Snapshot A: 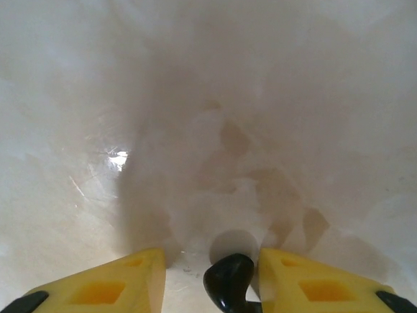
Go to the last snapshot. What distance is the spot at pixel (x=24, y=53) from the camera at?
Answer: 7.1 cm.
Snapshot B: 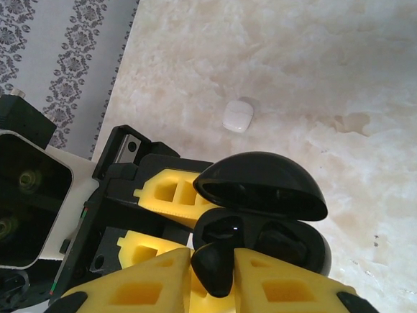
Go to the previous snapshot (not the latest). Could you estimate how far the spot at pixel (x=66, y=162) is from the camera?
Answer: Close to 8.2 cm.
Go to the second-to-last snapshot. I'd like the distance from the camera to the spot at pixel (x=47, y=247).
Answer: 9.6 cm or so.
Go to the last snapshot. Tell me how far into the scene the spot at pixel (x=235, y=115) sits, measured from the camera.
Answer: Approximately 41.2 cm.
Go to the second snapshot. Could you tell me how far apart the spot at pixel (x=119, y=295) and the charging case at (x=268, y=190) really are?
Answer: 5.2 cm
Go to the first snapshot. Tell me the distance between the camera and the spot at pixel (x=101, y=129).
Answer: Around 7.7 cm.
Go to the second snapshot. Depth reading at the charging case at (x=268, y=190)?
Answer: Depth: 9.2 cm.
